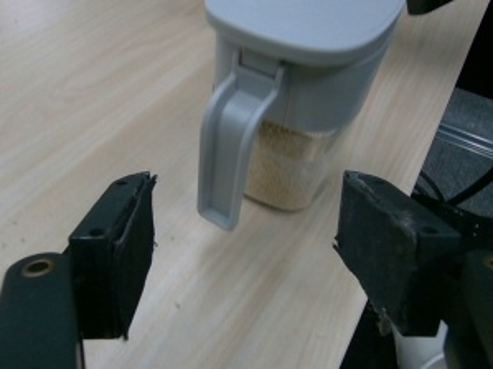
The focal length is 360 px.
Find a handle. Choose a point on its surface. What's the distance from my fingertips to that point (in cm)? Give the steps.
Where the fingertips would meet: pixel (249, 195), depth ≈ 11.4 cm
Handle: pixel (249, 91), depth ≈ 15.1 cm
Forward = object depth - fingertip depth = 15.1 - 11.4 = 3.7 cm
Right of the fingertips ≈ 0.3 cm
Down from the fingertips ≈ -4.1 cm
Total distance = sqrt(forward^2 + right^2 + down^2) = sqrt(3.7^2 + 0.3^2 + (-4.1)^2) = 5.5 cm
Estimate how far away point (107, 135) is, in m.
0.254
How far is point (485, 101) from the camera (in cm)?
132.7
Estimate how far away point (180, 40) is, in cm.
33.6
